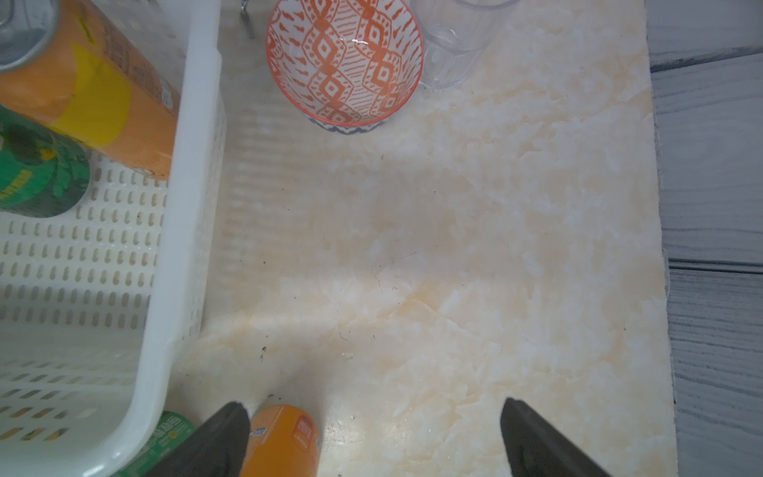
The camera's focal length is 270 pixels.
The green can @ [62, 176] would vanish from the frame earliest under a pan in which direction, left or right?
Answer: Right
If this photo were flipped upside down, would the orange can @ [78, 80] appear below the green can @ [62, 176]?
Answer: Yes
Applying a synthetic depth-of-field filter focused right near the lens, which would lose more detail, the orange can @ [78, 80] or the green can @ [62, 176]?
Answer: The green can
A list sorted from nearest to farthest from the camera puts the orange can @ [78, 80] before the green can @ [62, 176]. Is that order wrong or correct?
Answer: Correct
